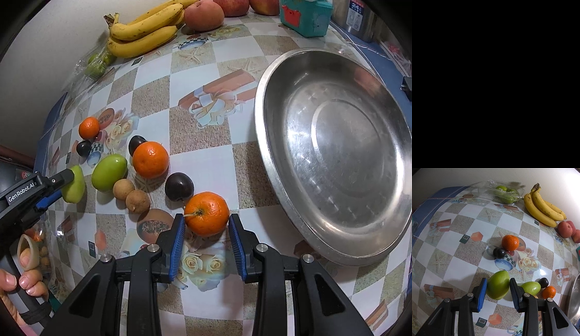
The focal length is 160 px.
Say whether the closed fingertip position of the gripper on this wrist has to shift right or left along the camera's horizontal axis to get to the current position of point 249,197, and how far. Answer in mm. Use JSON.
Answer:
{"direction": "right", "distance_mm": 39}

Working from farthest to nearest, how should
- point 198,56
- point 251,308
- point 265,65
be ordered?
point 198,56, point 265,65, point 251,308

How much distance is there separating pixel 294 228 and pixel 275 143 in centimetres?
7.7

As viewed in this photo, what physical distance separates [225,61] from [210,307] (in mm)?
294

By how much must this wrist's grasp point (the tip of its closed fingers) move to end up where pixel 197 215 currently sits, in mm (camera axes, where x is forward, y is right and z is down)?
(-12, -7, -8)

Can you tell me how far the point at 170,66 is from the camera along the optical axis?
0.191 m

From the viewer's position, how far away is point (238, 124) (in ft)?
0.494

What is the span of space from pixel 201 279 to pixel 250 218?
78 mm

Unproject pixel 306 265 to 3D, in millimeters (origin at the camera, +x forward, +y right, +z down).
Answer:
(58, 51, 43)

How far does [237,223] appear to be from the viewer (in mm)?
104

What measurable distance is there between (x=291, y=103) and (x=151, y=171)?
0.157 m

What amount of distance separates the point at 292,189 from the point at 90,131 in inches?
10.94

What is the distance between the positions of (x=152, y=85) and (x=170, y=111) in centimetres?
6.5

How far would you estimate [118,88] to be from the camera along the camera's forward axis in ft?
0.725

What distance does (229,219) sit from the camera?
0.119 meters

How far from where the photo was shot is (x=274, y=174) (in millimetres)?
104

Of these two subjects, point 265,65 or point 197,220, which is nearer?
point 197,220

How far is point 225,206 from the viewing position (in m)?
0.126

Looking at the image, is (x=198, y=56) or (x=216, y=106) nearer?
(x=216, y=106)

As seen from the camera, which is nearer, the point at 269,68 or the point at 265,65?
the point at 269,68

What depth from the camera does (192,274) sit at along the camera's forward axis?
0.453 feet

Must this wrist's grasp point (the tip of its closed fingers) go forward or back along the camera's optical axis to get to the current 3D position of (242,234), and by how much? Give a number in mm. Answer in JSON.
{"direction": "back", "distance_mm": 38}

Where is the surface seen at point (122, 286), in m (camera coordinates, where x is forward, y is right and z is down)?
(0.061, -0.044, 0.057)

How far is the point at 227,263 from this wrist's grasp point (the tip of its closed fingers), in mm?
47

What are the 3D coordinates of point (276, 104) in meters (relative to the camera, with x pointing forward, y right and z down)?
(0.127, 0.067, -0.068)

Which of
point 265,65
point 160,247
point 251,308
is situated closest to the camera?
point 160,247

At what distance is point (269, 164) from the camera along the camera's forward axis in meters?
0.106
